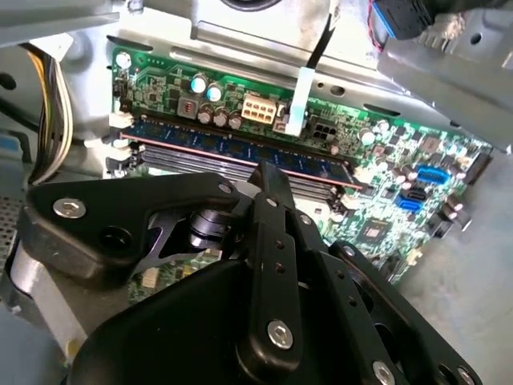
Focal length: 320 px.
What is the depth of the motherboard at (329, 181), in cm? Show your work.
Real span ≈ 23.4 cm
Edge pixels: (124, 129), (470, 218)
Span in the image = √((470 - 124)² + (218 - 129)²) = 357 px
Distance from the camera = focal length × real span / span in the image = 320 × 23.4 / 357 = 21.0 cm
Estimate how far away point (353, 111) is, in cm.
19.3
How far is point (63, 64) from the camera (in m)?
0.185
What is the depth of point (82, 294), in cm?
6.4
